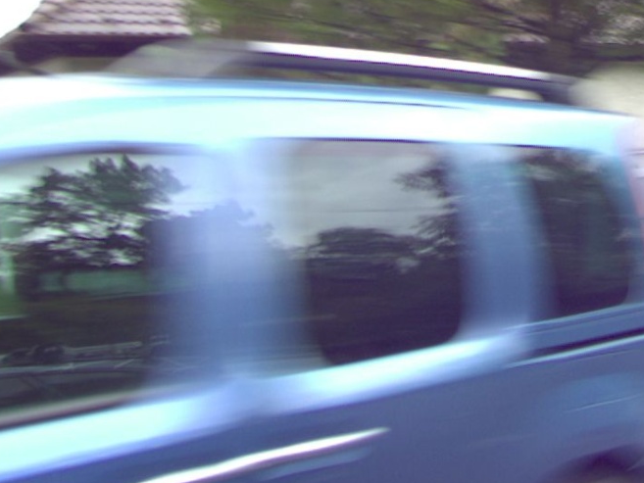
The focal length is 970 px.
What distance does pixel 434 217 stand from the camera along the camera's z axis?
8.26 feet

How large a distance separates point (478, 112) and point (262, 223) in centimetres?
86

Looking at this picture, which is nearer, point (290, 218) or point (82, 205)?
point (82, 205)

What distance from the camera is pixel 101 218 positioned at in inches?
84.0

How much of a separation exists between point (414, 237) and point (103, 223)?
33.5 inches

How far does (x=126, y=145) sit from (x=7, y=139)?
243mm

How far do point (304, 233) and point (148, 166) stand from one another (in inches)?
15.4

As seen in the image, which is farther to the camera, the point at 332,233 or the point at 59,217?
the point at 332,233

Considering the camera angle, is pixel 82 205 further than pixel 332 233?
No

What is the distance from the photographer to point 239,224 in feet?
7.56

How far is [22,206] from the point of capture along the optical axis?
2.07m

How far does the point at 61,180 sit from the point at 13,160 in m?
0.11

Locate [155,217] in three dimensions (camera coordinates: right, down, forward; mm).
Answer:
(-364, -53, 2246)

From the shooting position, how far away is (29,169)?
2.10 metres

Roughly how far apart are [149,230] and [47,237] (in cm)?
21

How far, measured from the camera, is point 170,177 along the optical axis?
90.3 inches

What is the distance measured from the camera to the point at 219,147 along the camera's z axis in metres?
2.35

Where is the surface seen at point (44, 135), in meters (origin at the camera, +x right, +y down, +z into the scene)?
(-0.58, -0.22, 2.16)

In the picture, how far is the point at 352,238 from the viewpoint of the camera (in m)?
2.51

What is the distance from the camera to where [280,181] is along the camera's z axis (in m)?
2.45

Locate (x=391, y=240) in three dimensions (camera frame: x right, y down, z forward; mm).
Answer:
(196, -3, 2689)
